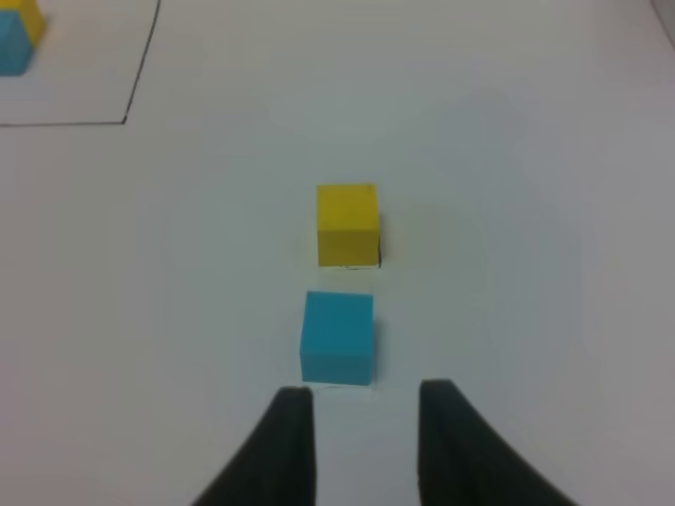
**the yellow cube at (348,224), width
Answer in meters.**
Somewhere near 0.040 meters.

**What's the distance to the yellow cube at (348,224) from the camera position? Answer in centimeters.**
The camera is 41.8 centimeters from the yellow cube at (348,224).

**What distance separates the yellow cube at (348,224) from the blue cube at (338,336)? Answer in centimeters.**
About 8.4 centimeters apart.

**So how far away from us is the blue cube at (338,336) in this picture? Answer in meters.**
0.367 meters from the camera.

